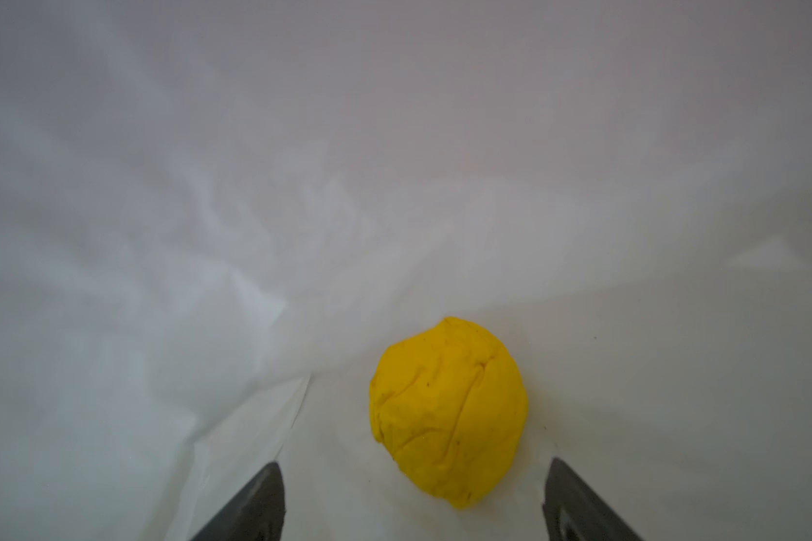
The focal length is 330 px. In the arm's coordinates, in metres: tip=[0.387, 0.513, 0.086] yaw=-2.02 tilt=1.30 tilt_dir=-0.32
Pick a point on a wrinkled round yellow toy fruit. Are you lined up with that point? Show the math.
Wrinkled round yellow toy fruit: pixel (447, 408)
Going straight down, the gripper lands at: (481, 538)
Gap right in the picture ~ 0.002 m
Gap up in the picture ~ 0.038 m
Picture right, in the arm's axes = (cos(yaw), sin(yaw)) = (cos(-2.02), sin(-2.02)) = (-0.434, -0.901)
Picture up, in the arm's axes = (-sin(yaw), cos(yaw)) = (0.901, -0.434)
Move = gap right * picture right + gap up * picture up = 0.002 * (-0.434, -0.901) + 0.038 * (0.901, -0.434) = (0.033, -0.018) m
New position = tip + move = (0.387, 0.513) + (0.033, -0.018) = (0.420, 0.495) m
Distance to move = sqrt(0.033**2 + (-0.018)**2) = 0.038 m
Lined up (within 0.02 m)? 0.038 >= 0.02, so no
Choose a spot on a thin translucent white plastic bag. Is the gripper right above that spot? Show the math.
Thin translucent white plastic bag: pixel (580, 169)
Going straight down, the gripper lands at: (481, 538)
Gap right in the picture ~ 0.125 m
Gap up in the picture ~ 0.234 m
Picture right, in the arm's axes = (cos(yaw), sin(yaw)) = (cos(-2.02), sin(-2.02)) = (-0.434, -0.901)
Picture up, in the arm's axes = (-sin(yaw), cos(yaw)) = (0.901, -0.434)
Move = gap right * picture right + gap up * picture up = 0.125 * (-0.434, -0.901) + 0.234 * (0.901, -0.434) = (0.157, -0.214) m
New position = tip + move = (0.387, 0.513) + (0.157, -0.214) = (0.544, 0.299) m
Distance to move = sqrt(0.157**2 + (-0.214)**2) = 0.265 m
Lined up (within 0.02 m)? 0.265 >= 0.02, so no
